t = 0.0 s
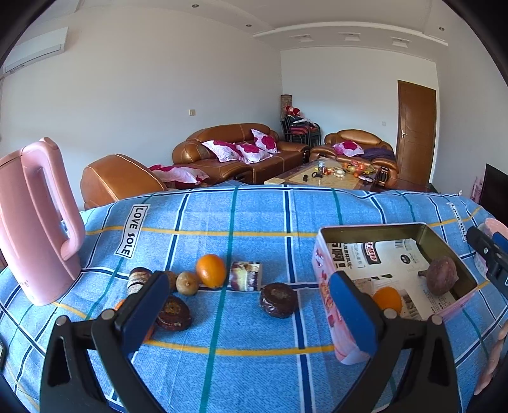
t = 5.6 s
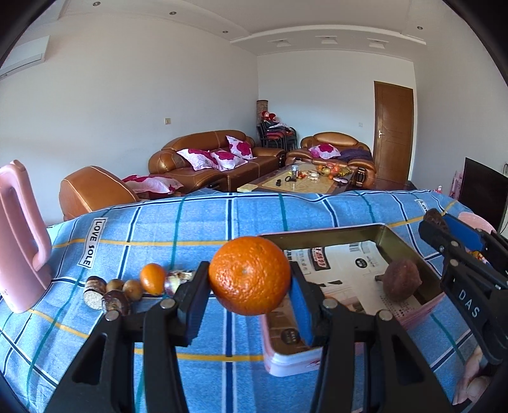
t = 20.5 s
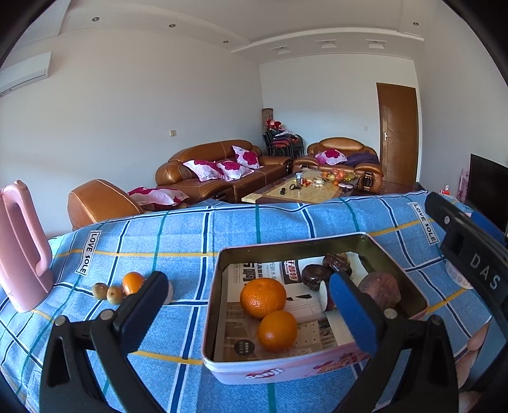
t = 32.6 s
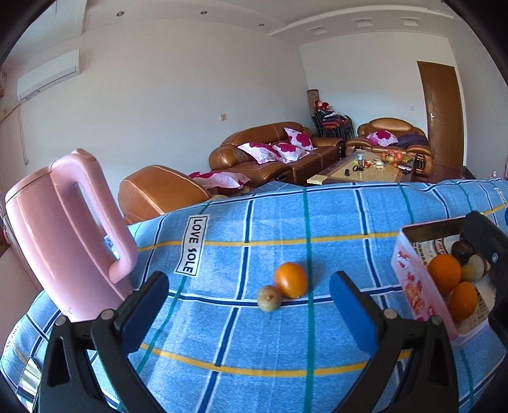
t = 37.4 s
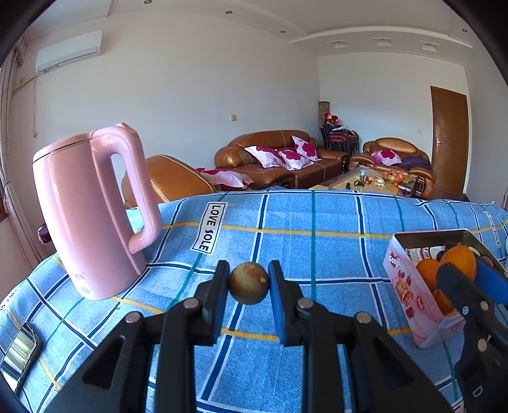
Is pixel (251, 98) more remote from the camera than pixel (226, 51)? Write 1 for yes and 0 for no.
1
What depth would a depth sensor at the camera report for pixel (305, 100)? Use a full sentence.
Seen from the camera, pixel (305, 100) lies at a depth of 3328mm.
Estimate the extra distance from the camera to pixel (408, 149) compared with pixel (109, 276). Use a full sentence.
The front-to-back separation from pixel (109, 276) back to pixel (408, 149) is 2230mm.
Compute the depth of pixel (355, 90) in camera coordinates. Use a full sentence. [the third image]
The depth of pixel (355, 90) is 2881mm.
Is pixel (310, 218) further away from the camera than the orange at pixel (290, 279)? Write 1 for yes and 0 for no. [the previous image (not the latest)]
1
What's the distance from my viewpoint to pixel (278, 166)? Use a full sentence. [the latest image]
The distance from the camera to pixel (278, 166) comes out to 2120mm.
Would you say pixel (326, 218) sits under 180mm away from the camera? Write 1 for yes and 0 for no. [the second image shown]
0
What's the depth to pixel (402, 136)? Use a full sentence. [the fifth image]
Pixel (402, 136) has a depth from the camera of 2673mm.
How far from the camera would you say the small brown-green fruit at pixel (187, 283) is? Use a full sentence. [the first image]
Along the camera's viewing axis, the small brown-green fruit at pixel (187, 283) is 192mm out.
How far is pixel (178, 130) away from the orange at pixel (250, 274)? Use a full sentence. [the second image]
Measured in 3D, the distance from pixel (178, 130) to the orange at pixel (250, 274) is 2874mm.
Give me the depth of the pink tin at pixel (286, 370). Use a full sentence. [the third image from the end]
From the lens, the pink tin at pixel (286, 370) is about 107mm away.
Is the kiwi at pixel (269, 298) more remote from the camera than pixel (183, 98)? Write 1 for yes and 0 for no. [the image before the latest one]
0
